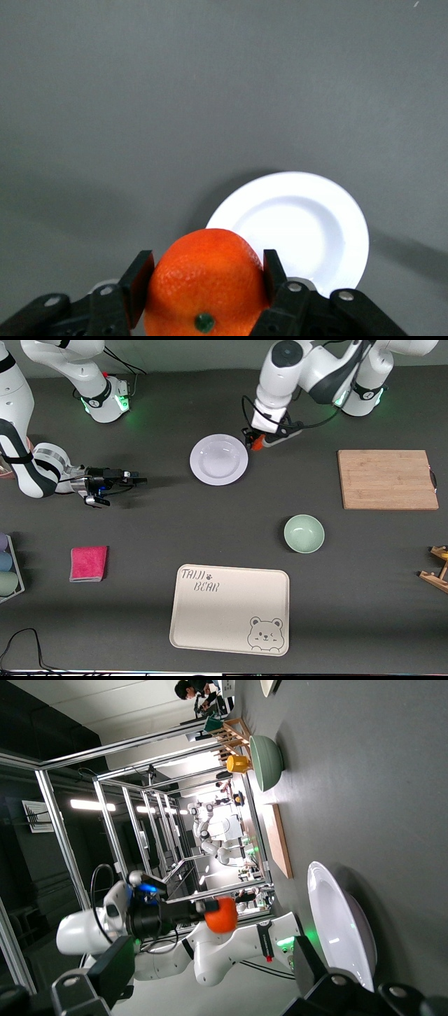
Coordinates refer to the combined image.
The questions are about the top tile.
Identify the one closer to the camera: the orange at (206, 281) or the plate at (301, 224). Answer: When the orange at (206, 281) and the plate at (301, 224) are compared by distance to the camera, the closer is the orange.
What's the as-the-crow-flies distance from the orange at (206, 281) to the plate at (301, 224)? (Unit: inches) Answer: The vector from the orange at (206, 281) to the plate at (301, 224) has a length of 10.1 in.
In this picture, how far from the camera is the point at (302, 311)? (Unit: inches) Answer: Seen from the camera, the point at (302, 311) lies at a depth of 3.8 in.
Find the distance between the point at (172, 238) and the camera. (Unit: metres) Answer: The point at (172, 238) is at a depth of 0.355 m.
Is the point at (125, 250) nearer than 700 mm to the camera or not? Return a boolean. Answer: True
